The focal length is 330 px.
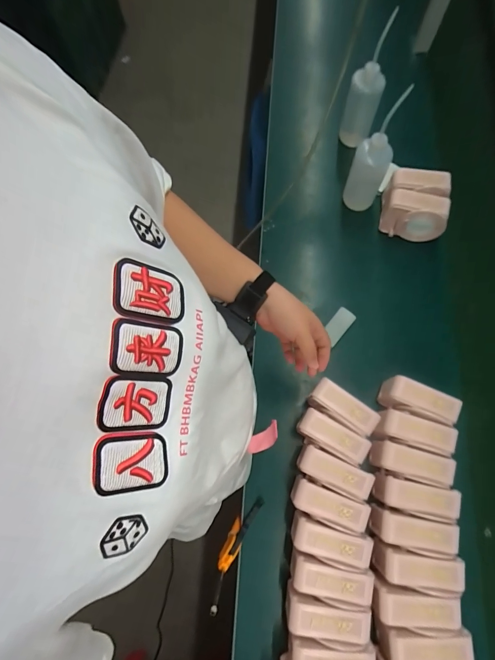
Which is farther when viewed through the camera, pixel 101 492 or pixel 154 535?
pixel 154 535

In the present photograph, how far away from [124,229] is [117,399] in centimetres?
12.0

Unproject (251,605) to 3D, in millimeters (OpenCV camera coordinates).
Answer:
(7, 506, 555)

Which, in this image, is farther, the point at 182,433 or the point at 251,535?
the point at 251,535

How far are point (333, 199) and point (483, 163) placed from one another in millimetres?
810

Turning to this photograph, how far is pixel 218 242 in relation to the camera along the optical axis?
0.453 m

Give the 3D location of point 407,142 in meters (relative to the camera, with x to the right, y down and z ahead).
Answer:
(0.604, -0.693, 1.272)

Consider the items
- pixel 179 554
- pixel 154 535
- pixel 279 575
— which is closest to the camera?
pixel 154 535

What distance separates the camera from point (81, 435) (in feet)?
0.696

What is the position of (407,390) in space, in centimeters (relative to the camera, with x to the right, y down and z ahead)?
(29.2, 11.5, 57.5)

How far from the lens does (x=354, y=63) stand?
2.447 ft

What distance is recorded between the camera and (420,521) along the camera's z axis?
1.630ft

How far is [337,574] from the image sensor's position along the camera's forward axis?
475 millimetres

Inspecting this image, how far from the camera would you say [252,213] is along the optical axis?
6.510 feet

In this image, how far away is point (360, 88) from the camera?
75.4cm

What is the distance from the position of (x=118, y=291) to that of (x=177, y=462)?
139 mm

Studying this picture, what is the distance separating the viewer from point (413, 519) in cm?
50.0

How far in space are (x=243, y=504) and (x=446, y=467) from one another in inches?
14.79

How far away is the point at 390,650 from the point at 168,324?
597 millimetres

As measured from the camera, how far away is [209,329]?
0.971 ft

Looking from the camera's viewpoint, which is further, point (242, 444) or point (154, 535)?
point (242, 444)

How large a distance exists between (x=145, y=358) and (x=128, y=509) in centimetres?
10.8

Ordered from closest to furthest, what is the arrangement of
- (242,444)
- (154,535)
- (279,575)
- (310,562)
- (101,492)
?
(101,492), (154,535), (242,444), (310,562), (279,575)
